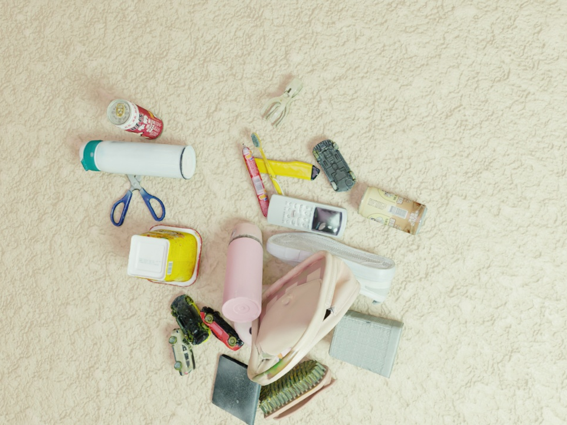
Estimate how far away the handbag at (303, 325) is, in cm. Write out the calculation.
Edges: (350, 269), (247, 373)
Actual span parallel to the image plane: about 23.2 cm
Span in pixels = sqrt((350 - 247)^2 + (373 - 269)^2) = 146 px
Focal length: about 540 px
Depth = focal length * actual span / span in pixels = 540 * 23.2 / 146 = 85.8 cm
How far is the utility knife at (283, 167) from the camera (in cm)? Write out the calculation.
Edges: (255, 163), (319, 172)
Actual span parallel to the image plane: about 12.4 cm
Span in pixels = sqrt((319 - 255)^2 + (172 - 163)^2) = 65 px
Depth = focal length * actual span / span in pixels = 540 * 12.4 / 65 = 103.0 cm
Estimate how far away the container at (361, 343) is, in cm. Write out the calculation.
Edges: (332, 334), (396, 350)
Actual span parallel to the image plane: about 11.8 cm
Span in pixels = sqrt((396 - 332)^2 + (350 - 334)^2) = 66 px
Depth = focal length * actual span / span in pixels = 540 * 11.8 / 66 = 96.5 cm
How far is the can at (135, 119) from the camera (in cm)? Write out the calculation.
Edges: (107, 108), (162, 129)
Actual span parallel to the image plane: about 11.4 cm
Span in pixels = sqrt((162 - 107)^2 + (129 - 108)^2) = 59 px
Depth = focal length * actual span / span in pixels = 540 * 11.4 / 59 = 104.3 cm
